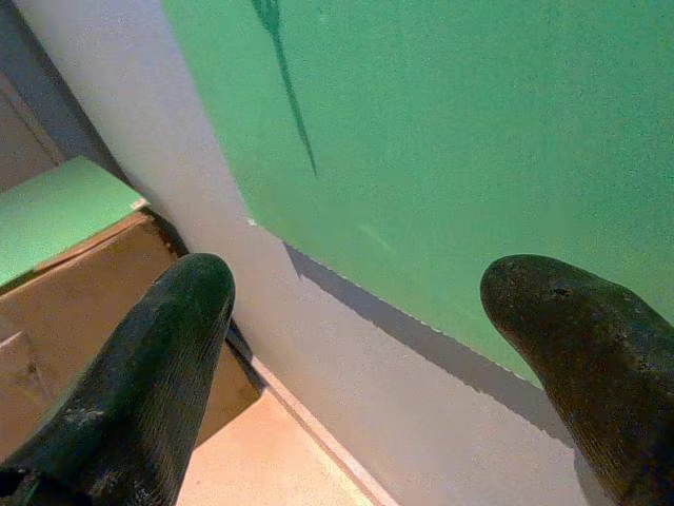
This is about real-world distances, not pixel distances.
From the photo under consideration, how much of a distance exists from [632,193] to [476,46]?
2.15 inches

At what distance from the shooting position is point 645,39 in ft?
0.28

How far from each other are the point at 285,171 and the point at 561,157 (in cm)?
15.4

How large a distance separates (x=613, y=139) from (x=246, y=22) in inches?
6.09

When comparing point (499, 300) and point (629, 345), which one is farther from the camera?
point (499, 300)

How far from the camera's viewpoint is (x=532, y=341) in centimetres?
8.4

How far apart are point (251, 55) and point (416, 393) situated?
0.25 meters

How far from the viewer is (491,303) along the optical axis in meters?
0.10

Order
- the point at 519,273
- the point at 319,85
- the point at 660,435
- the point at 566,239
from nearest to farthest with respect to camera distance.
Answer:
1. the point at 660,435
2. the point at 519,273
3. the point at 566,239
4. the point at 319,85

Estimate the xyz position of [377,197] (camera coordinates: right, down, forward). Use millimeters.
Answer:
(17, -23, 185)

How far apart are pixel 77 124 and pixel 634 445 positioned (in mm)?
1097

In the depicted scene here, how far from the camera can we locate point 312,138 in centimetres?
19.7

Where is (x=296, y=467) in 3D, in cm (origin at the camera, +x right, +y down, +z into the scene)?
(-7.9, 40.7, 79.3)

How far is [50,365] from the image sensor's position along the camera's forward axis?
64.6 cm

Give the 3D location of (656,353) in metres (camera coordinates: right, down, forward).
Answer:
(0.047, 0.015, 0.063)

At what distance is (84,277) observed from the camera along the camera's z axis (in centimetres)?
62.7

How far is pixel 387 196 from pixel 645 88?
10.1cm

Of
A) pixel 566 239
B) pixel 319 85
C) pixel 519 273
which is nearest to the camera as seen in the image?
pixel 519 273

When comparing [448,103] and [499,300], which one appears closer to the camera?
[499,300]

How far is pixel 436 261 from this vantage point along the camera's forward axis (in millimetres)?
179

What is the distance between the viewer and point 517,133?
0.386ft

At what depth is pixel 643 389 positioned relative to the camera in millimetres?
61

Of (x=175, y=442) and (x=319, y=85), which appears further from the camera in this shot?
(x=319, y=85)
